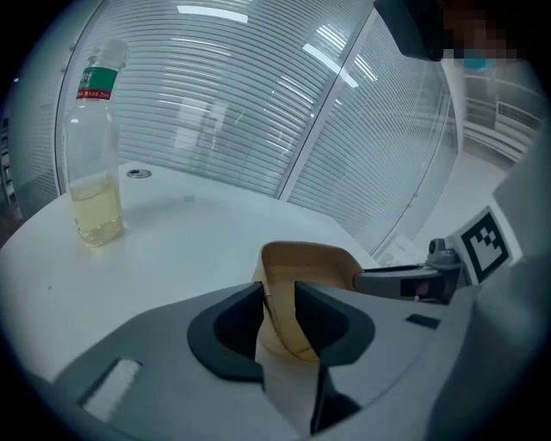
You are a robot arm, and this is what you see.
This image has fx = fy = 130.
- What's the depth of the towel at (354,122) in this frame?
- I don't see any towel in this image.
- What depth would a depth sensor at the camera report for the surface at (220,298)?
- Around 6.2cm
